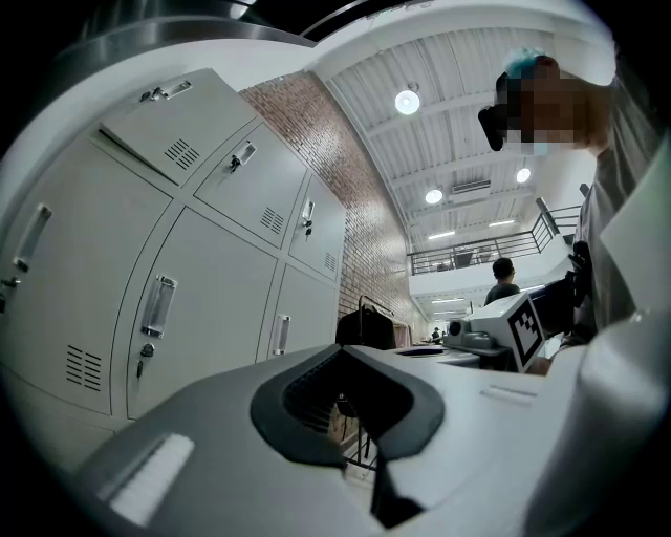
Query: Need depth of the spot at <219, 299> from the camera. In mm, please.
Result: Roughly 287 mm
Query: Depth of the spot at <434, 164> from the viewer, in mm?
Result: Roughly 3656 mm
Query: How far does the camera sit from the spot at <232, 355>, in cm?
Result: Roughly 27.8 cm
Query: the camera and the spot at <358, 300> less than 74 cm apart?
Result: No
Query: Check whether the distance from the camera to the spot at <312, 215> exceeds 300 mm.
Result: Yes
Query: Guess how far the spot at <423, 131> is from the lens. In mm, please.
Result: Roughly 3003 mm
